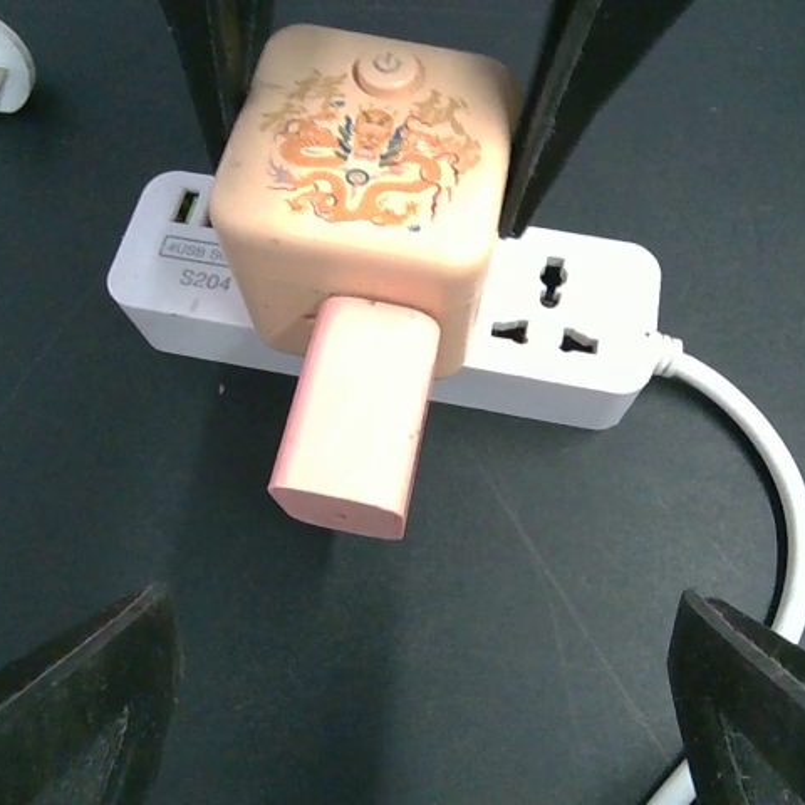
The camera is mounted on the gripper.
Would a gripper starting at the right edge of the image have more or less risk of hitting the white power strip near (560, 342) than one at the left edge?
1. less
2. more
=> 2.
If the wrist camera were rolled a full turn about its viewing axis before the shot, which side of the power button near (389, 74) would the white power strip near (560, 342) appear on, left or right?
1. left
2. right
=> 2.
